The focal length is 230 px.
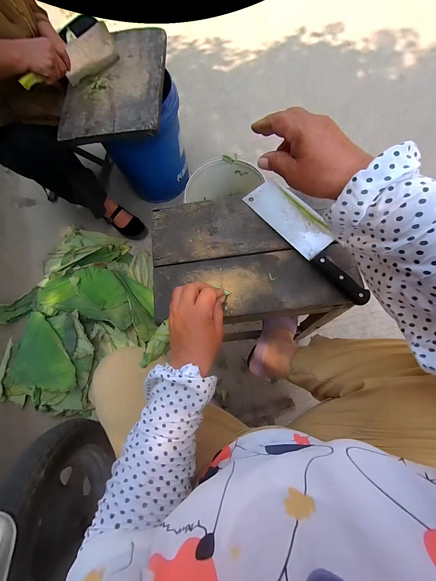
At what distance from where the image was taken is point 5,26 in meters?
0.590

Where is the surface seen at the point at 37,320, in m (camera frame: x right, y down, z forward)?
(-0.653, 0.108, 0.849)

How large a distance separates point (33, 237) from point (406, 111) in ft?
6.419

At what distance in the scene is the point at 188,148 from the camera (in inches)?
46.07

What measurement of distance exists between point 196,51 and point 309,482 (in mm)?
2090

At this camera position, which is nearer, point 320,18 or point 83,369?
point 83,369

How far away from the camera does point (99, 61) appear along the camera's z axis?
71.1 centimetres

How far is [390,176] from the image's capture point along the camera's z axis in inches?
8.51

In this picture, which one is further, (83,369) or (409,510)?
(83,369)

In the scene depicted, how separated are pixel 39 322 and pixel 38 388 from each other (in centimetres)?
24.0

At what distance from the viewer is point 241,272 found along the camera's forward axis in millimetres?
423

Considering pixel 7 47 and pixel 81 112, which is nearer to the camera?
pixel 7 47

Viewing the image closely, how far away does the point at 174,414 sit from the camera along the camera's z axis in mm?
310

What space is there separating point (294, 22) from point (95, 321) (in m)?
2.096

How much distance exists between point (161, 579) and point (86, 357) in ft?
2.356

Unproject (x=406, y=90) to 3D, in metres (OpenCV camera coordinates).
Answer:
(0.987, -1.050, 1.228)

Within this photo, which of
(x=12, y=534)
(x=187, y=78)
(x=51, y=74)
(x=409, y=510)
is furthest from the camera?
(x=187, y=78)

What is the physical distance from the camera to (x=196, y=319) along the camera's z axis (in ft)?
1.089

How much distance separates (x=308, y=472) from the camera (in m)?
0.250

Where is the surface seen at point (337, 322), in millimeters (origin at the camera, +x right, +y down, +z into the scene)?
(434, 115, 850)

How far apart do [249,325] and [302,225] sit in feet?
1.624

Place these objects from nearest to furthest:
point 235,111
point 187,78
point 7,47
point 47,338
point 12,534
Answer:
point 12,534, point 7,47, point 47,338, point 235,111, point 187,78

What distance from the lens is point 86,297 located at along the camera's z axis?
2.857 ft
